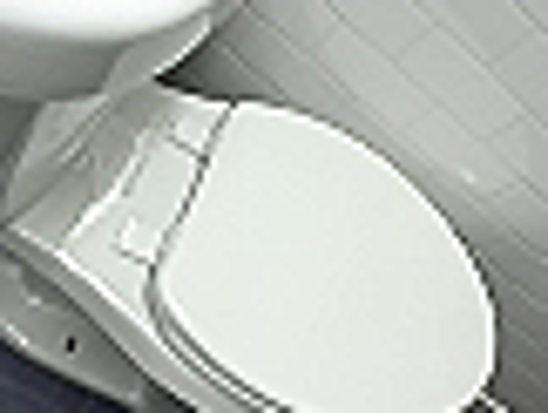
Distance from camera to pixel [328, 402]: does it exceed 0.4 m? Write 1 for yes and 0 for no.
1

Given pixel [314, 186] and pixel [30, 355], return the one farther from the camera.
pixel [30, 355]

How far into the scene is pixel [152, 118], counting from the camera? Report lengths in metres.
0.711

